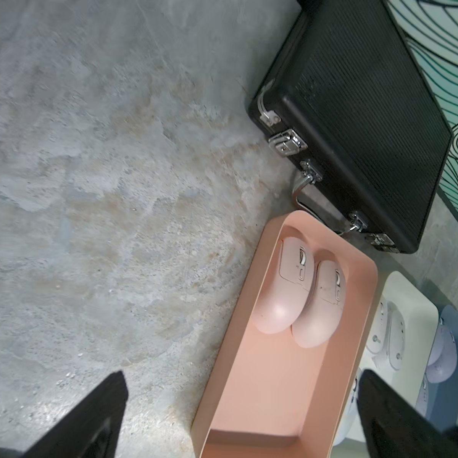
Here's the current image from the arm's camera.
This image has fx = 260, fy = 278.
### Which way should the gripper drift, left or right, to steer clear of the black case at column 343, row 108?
left

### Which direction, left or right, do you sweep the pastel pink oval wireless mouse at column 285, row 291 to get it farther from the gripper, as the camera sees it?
right

